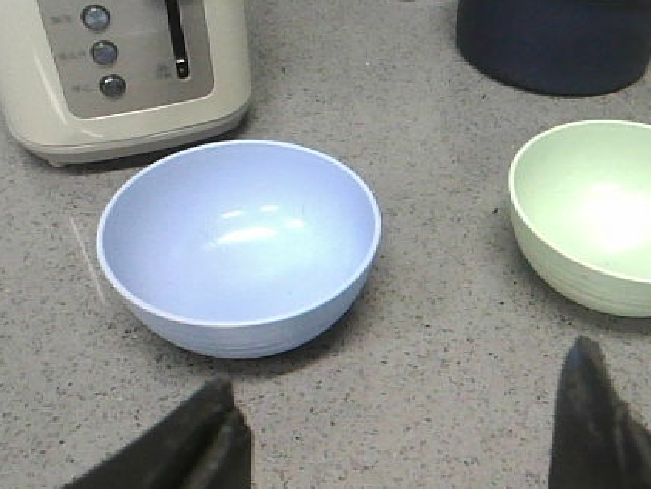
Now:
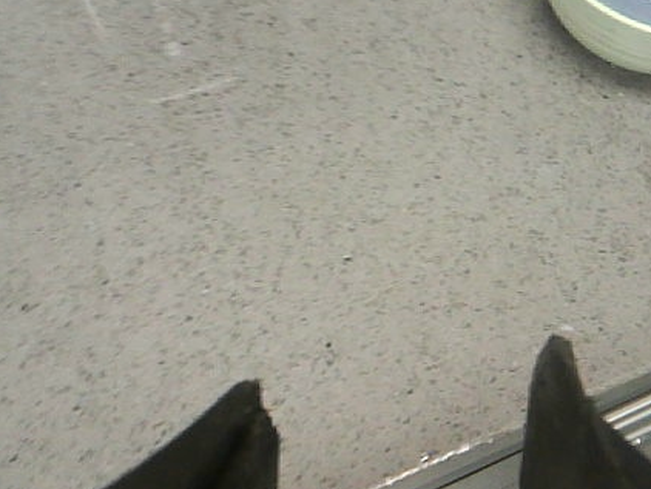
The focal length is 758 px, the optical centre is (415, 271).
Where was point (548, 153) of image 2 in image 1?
[537, 393]
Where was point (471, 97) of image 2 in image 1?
[458, 342]
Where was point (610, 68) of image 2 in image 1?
[588, 313]
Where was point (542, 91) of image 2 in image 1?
[525, 335]
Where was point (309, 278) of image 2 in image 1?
out of view
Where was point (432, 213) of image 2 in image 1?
[424, 458]
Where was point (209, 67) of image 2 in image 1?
hidden
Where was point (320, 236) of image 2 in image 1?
[309, 486]
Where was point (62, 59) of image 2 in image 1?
[62, 319]
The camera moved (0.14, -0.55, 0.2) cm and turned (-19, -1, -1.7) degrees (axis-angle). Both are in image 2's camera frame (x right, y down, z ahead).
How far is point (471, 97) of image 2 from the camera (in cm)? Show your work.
Match in image 1: (458, 342)
Lens distortion: small
Without the rotation = (458, 342) rotated by (19, 1, 1.7) degrees = (474, 88)
Shift in y = 88 - 97 = -9 px, too small to triangulate
Estimated depth ≈ 38.3 cm
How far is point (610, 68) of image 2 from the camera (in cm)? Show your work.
Match in image 1: (588, 313)
Lens distortion: small
Without the rotation = (588, 313) rotated by (19, 1, 1.7) degrees = (611, 61)
Shift in y = 61 - 68 = -7 px, too small to triangulate
Estimated depth ≈ 39.5 cm
